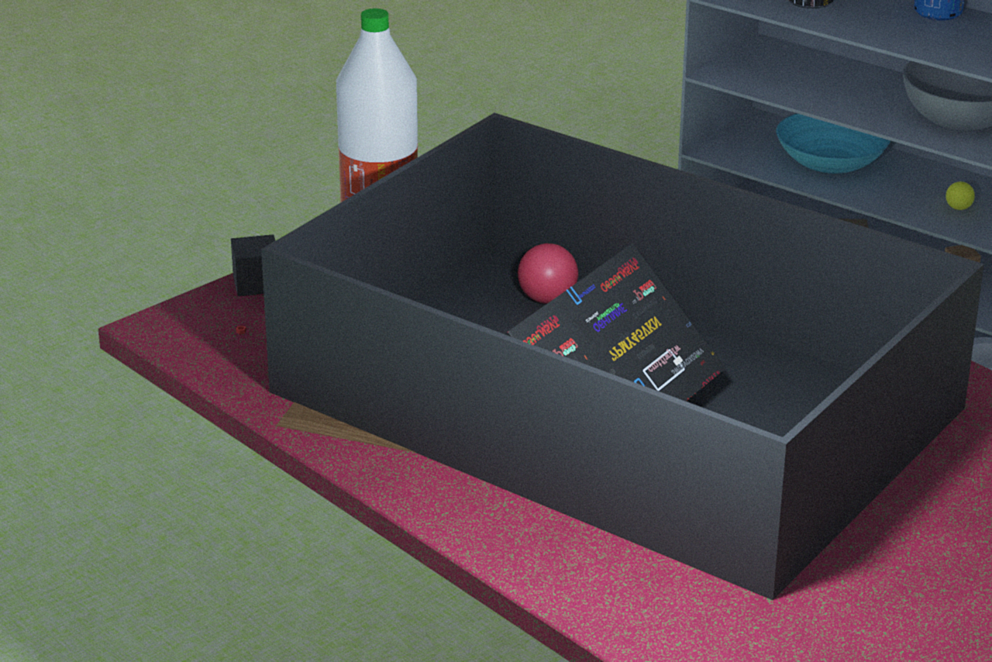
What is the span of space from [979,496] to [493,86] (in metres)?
2.416

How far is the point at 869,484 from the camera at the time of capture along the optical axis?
2120mm

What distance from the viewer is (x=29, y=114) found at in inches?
169.44

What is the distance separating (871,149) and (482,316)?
4.193ft

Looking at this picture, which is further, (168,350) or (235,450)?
(235,450)

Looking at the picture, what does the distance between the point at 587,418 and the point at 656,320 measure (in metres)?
0.219

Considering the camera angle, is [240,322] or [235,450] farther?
[235,450]

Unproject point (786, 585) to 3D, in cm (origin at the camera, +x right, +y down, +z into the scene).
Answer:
(26.5, 23.3, 202.1)

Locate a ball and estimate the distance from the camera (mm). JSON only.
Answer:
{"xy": [546, 272], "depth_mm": 2418}

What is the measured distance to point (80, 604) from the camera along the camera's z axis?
297.4 centimetres

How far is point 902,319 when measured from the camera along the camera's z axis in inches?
89.58

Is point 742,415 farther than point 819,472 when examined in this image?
Yes

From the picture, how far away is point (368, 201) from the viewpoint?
2.334 metres

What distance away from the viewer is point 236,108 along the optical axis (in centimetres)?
432.9

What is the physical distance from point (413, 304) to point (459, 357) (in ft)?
0.224

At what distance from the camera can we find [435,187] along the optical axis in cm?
243.2

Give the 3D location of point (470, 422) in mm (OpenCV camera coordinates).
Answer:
(-25, 88, 2143)

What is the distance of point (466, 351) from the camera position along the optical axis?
2.105 metres
